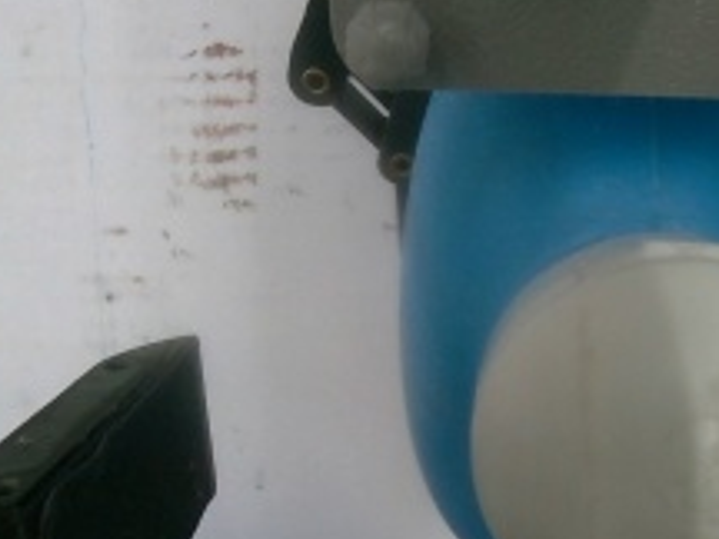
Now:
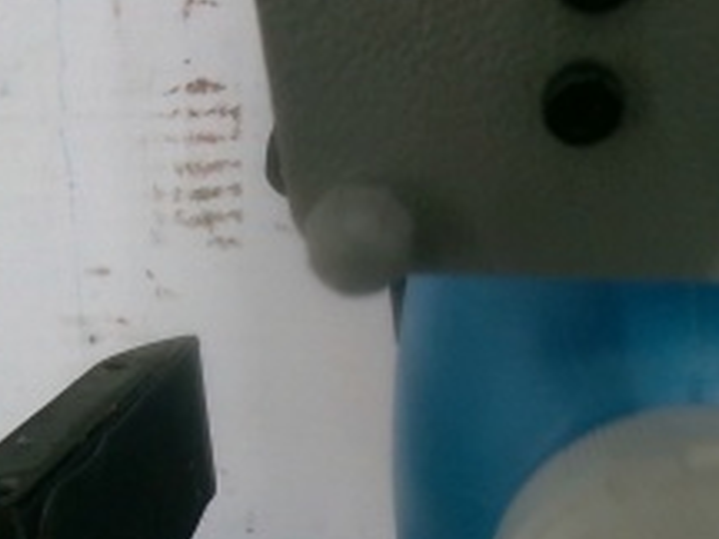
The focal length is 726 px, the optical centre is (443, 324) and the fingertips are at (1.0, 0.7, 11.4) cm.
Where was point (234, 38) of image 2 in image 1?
[252, 2]
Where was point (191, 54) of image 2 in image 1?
[209, 18]
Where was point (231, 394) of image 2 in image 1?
[241, 352]
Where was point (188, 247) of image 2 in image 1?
[204, 209]
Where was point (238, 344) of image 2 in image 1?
[250, 302]
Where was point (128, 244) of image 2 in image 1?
[145, 205]
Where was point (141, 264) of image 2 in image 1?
[158, 224]
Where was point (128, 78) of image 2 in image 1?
[147, 41]
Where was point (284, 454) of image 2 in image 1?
[293, 413]
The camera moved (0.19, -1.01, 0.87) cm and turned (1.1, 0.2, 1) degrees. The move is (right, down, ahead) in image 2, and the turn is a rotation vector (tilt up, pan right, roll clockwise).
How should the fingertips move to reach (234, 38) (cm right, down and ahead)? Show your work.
Same point in image 1: (252, 2)
Lens distortion: small
Without the rotation = (252, 2) rotated by (-1.1, -0.2, -1) degrees = (245, 22)
Shift in y = 22 - 38 = -16 px
Pixels from centre = 22 - 324 = -302 px
Depth = (focal length * move down - pixels from centre * move ahead) / shift = (726 * (-1.01) - (-302) * 0.87) / (-16) = (-733.26 - (-262.74)) / (-16) = -470.52 / (-16) = 29.4 cm
Right of the camera = (x - centre x) * depth / focal length = (234 - 443) * 29.4 / 726 = -8.5 cm
Down from the camera = (y - centre y) * depth / focal length = (38 - 324) * 29.4 / 726 = -11.6 cm
From the fingertips = (right, down, depth) - fingertips = (-8.5, -11.6, 29.4) - (1.0, 0.7, 11.4) = (-9.5, -12.3, 18.0) cm
Is that point where the fingertips would close? no
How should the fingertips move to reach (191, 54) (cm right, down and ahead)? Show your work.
Same point in image 1: (209, 18)
Lens distortion: small
Without the rotation = (209, 18) rotated by (-1.1, -0.2, -1) degrees = (203, 38)
Shift in y = 38 - 54 = -16 px
Pixels from centre = 38 - 324 = -286 px
Depth = (focal length * move down - pixels from centre * move ahead) / shift = (726 * (-1.01) - (-286) * 0.87) / (-16) = (-733.26 - (-248.82)) / (-16) = -484.44 / (-16) = 30.3 cm
Right of the camera = (x - centre x) * depth / focal length = (191 - 443) * 30.3 / 726 = -10.5 cm
Down from the camera = (y - centre y) * depth / focal length = (54 - 324) * 30.3 / 726 = -11.3 cm
From the fingertips = (right, down, depth) - fingertips = (-10.5, -11.3, 30.3) - (1.0, 0.7, 11.4) = (-11.5, -12.0, 18.9) cm
Is that point where the fingertips would close? no
